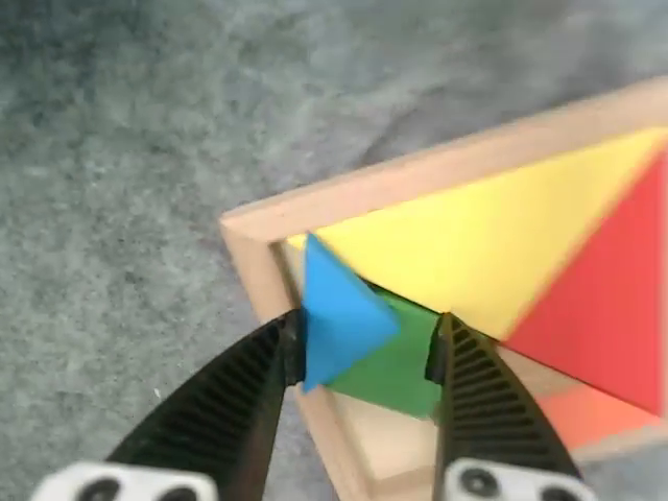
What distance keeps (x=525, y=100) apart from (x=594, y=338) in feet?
0.249

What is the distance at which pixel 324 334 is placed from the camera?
0.429 feet

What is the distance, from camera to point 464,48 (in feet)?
0.392

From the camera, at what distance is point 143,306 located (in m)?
0.141

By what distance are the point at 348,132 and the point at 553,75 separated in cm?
5.5

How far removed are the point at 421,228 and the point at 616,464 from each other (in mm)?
140

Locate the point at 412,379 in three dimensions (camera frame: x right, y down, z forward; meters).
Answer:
(0.025, 0.041, 0.144)

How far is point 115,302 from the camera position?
0.140 metres

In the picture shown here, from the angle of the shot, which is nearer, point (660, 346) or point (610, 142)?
point (610, 142)

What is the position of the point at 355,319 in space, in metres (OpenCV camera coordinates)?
(0.007, 0.020, 0.128)

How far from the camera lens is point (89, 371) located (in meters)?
0.148

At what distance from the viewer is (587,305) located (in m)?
0.141

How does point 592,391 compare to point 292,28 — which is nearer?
point 292,28

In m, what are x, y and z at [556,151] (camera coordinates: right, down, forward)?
(0.058, -0.024, 0.121)

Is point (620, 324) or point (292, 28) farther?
point (620, 324)

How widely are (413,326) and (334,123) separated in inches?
2.38

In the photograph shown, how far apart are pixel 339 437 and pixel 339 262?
0.218ft

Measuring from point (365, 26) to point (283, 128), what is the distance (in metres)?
0.032

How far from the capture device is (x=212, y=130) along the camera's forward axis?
12.3 cm

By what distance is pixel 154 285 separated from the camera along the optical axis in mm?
139

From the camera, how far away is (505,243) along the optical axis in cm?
13.0
